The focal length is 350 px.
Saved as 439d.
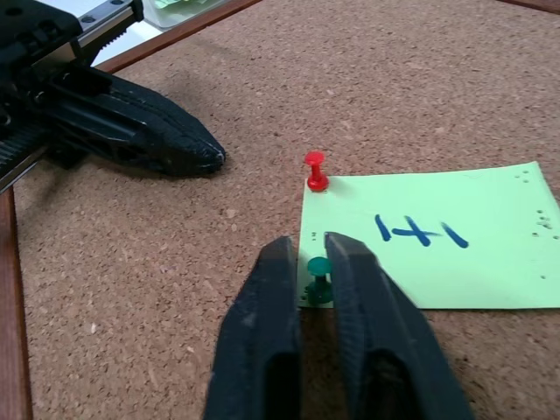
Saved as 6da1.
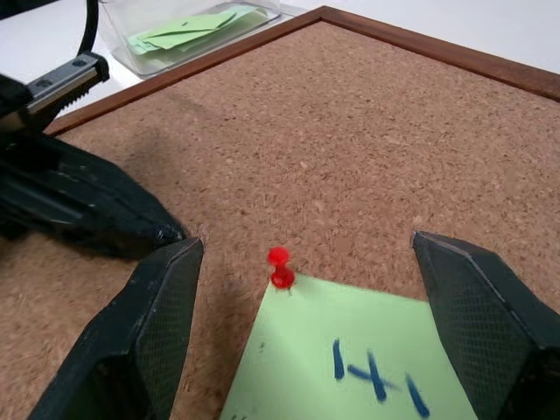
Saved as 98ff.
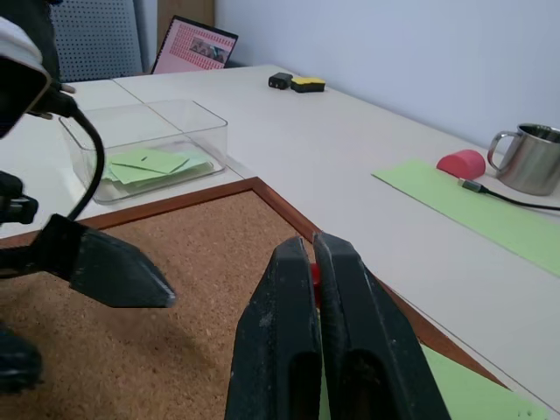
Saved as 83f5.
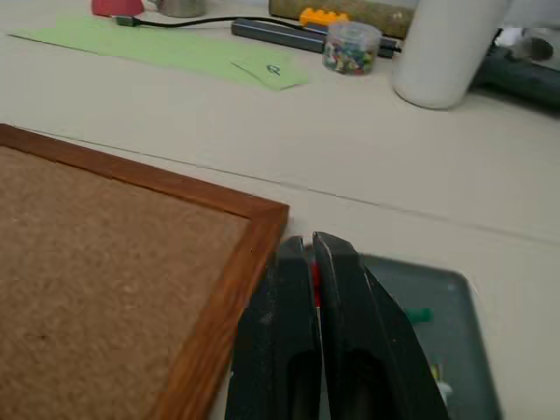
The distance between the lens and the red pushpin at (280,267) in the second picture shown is 106 millimetres.
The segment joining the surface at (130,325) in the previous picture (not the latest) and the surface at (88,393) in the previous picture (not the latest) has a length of 43 millimetres.
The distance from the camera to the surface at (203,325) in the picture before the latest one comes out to 212 millimetres.
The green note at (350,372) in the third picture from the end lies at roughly 92 millimetres from the camera.
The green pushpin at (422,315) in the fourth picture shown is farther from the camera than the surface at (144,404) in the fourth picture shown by 49 millimetres.
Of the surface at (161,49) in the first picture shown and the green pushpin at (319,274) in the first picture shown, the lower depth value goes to the green pushpin at (319,274) in the first picture shown.
